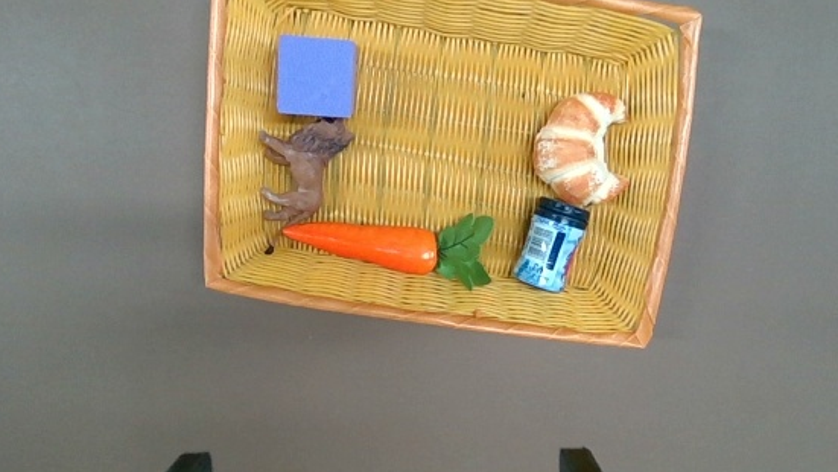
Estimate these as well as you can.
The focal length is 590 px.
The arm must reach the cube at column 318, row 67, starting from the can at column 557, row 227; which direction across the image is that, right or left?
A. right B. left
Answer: B. left
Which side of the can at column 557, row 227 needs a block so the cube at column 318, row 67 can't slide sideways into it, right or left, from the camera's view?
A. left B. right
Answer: A. left
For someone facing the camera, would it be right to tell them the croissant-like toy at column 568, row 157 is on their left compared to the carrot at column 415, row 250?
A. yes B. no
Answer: A. yes
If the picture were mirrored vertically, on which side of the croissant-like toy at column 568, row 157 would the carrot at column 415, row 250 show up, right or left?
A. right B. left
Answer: B. left
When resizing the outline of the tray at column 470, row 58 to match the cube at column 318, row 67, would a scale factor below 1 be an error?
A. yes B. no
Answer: B. no
